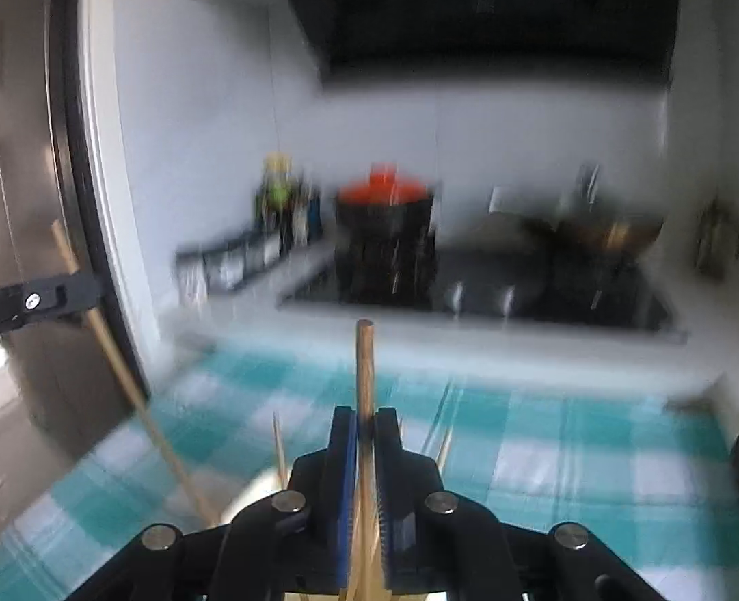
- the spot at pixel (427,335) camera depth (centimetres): 65.9
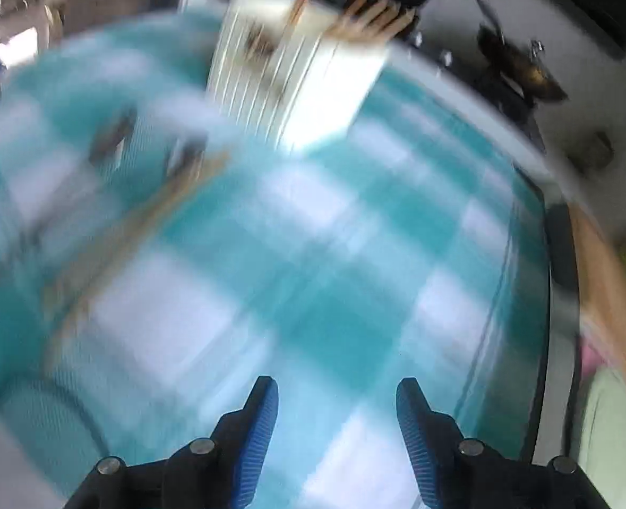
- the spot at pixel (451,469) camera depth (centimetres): 6.2
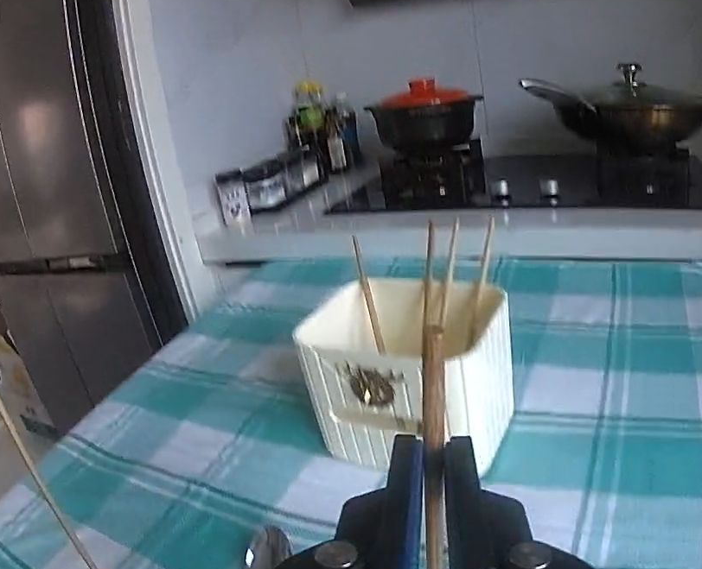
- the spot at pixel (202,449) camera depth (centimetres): 52.8
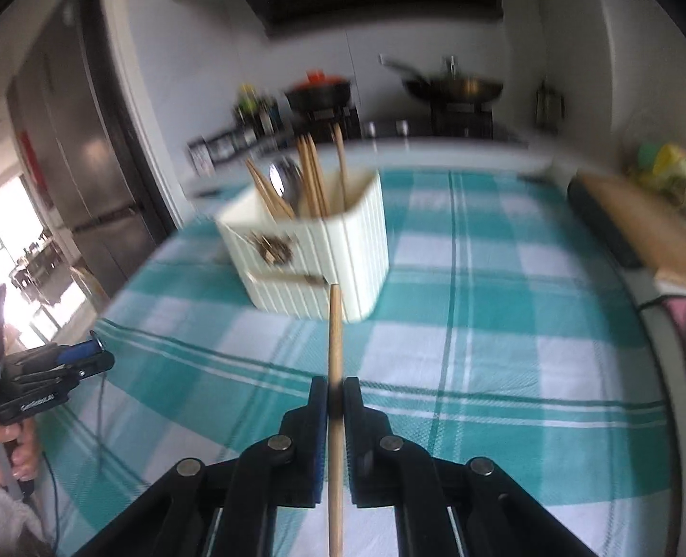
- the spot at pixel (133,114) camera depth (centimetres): 58.9
